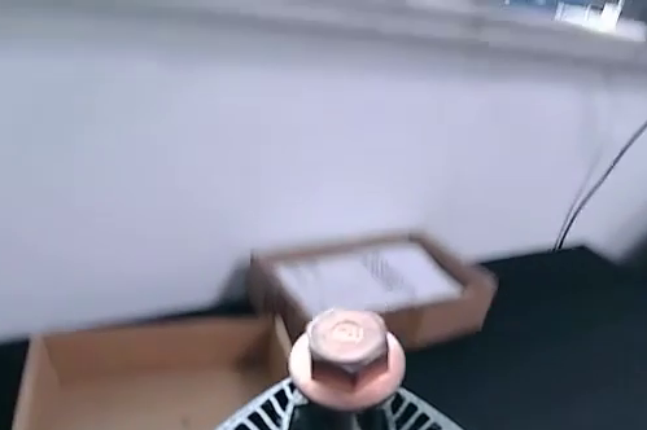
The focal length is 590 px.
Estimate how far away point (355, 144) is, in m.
0.590
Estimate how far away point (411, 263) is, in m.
0.665
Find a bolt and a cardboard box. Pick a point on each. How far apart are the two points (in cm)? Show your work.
Bolt: at (346, 339), depth ≈ 10.6 cm
Cardboard box: at (436, 323), depth ≈ 59.4 cm
Gap in the image plane ≈ 5.3 cm
Depth gap = 59.4 − 10.6 = 48.8 cm
Total distance = √(gap in the image plane² + depth gap²) = √(5.3² + 48.8²) = 49.1 cm
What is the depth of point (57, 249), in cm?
48.7
